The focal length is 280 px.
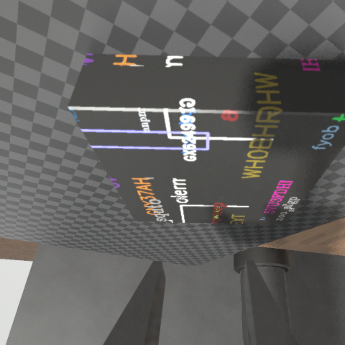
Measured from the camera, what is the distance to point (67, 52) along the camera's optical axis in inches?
5.23

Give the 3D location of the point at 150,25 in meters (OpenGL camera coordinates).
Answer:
(-0.008, 0.061, -0.116)

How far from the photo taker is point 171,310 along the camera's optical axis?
0.592m

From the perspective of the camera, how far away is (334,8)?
99 mm

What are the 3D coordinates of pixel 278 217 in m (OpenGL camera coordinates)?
(0.079, -0.033, -0.195)

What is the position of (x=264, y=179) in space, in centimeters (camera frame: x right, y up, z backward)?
(5.3, -0.4, -15.0)

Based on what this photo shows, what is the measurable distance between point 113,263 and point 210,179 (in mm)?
523

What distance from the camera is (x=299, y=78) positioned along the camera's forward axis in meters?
0.112

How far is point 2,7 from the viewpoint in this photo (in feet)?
0.387

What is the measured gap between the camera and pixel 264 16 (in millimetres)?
106

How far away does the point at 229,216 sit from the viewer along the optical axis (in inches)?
7.89

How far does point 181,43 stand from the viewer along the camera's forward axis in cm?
12.1

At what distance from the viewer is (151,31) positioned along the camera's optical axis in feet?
0.388

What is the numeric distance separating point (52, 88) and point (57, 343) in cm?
54.1
